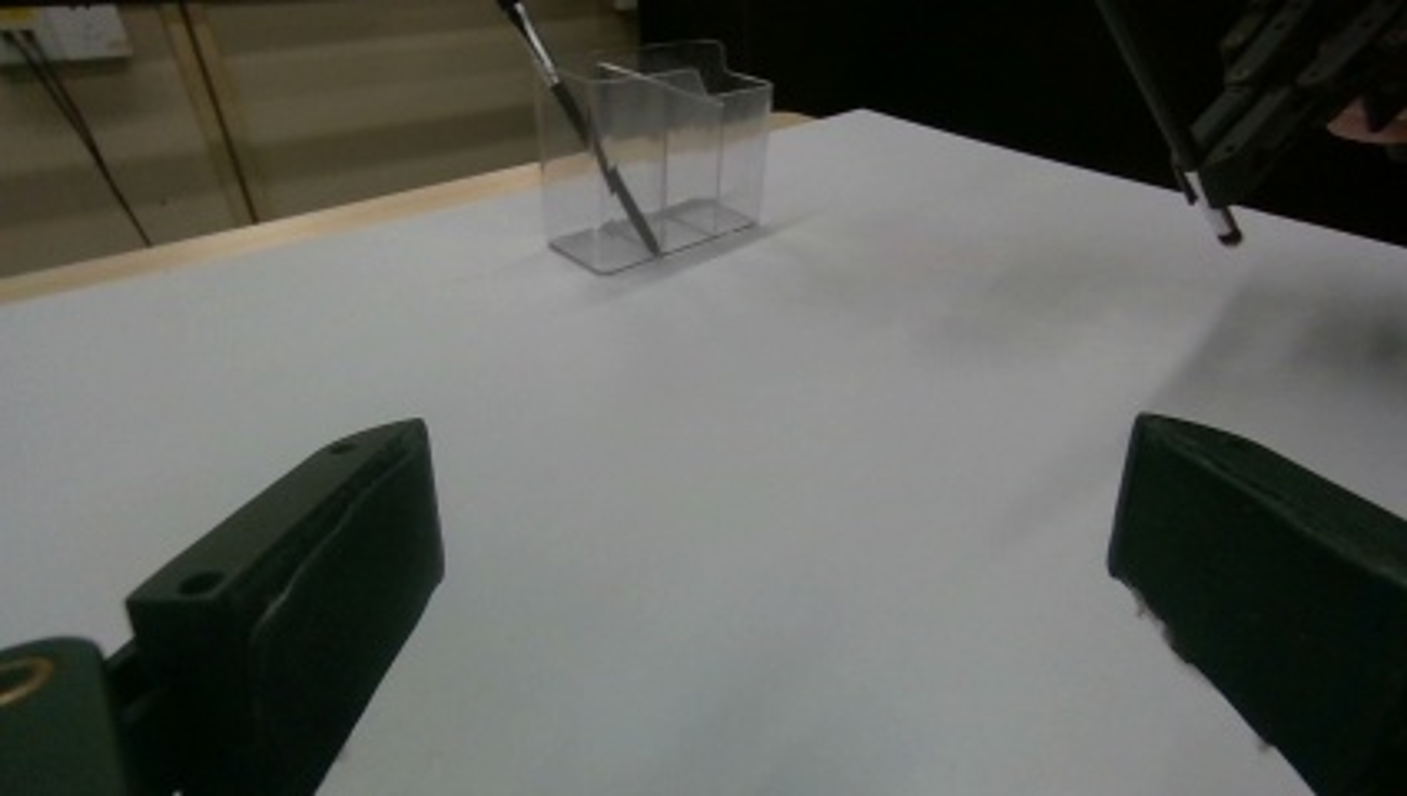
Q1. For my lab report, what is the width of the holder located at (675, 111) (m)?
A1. About 0.131 metres

